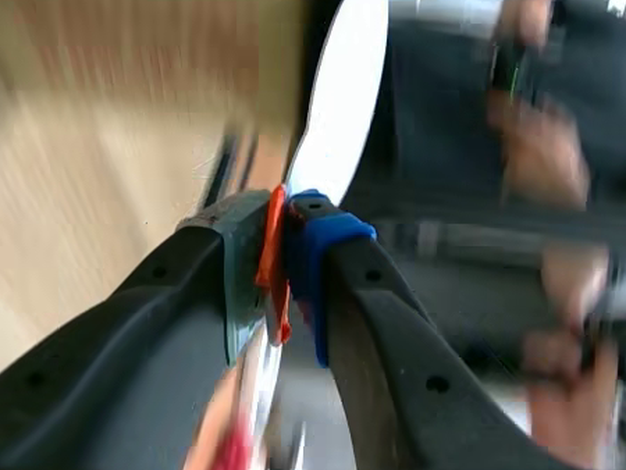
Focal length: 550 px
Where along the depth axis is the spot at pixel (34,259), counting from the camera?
21.2 centimetres
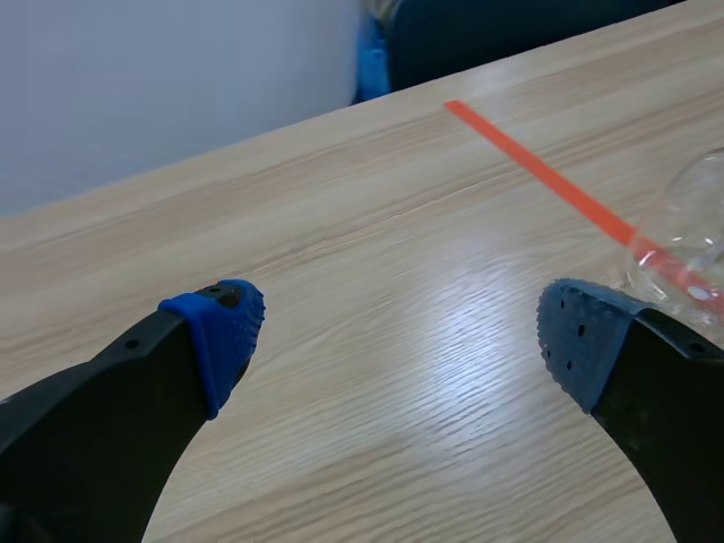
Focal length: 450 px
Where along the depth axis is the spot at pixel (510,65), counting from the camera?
54.6 centimetres
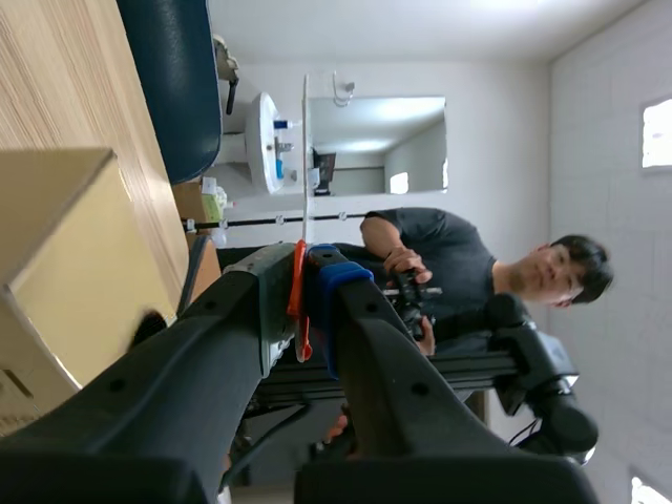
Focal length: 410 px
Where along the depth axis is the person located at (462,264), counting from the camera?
115.9 centimetres
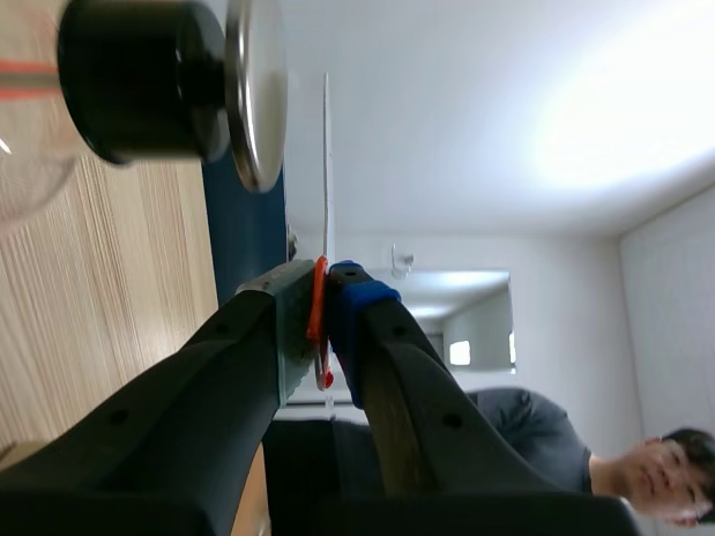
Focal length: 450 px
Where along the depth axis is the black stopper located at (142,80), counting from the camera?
9.2 centimetres
